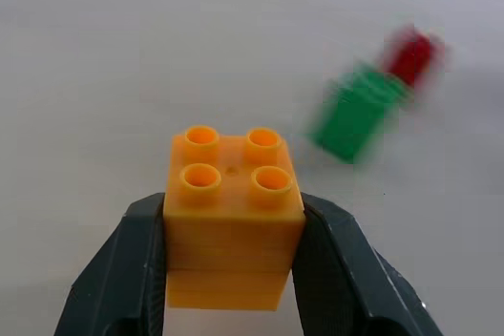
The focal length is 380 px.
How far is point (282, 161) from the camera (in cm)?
9.5
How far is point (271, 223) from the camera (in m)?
0.083
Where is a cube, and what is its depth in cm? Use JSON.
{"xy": [232, 228], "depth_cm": 8.4}
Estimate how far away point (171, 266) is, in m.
0.093
